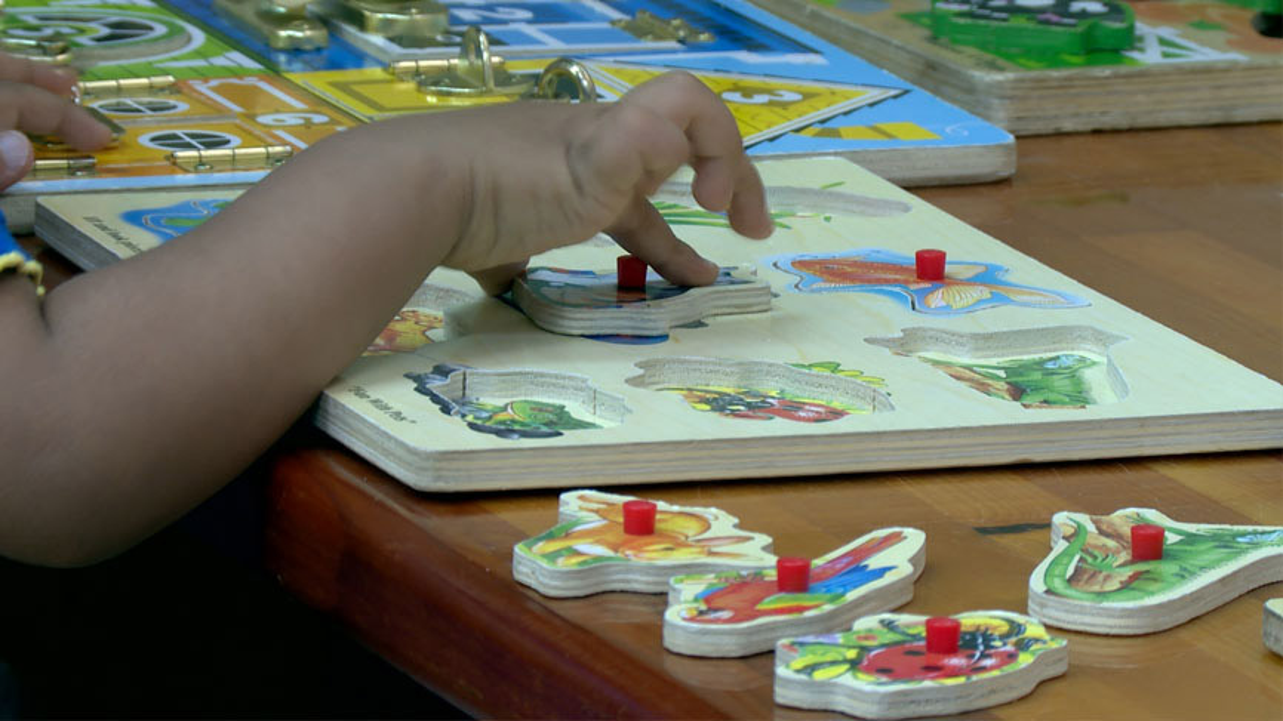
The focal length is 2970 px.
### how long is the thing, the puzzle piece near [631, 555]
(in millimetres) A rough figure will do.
70 millimetres

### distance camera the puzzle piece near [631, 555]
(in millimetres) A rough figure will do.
806 millimetres

